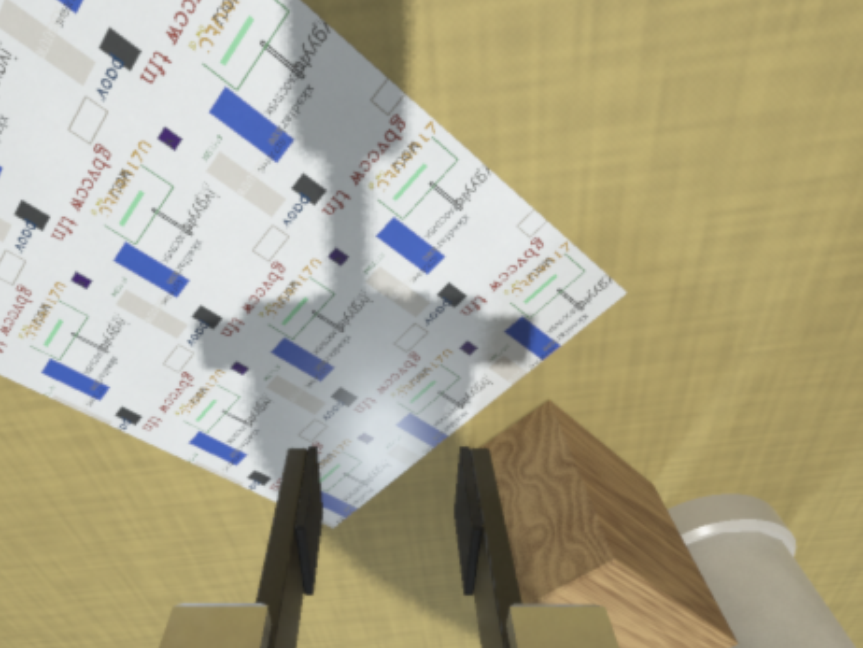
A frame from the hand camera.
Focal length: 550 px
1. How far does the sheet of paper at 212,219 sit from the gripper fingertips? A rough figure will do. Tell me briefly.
About 13 centimeters straight-line.
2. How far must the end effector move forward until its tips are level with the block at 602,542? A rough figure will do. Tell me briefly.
About 5 centimeters along the axis.
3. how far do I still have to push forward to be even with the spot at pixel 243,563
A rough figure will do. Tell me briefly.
It's 12 centimeters.
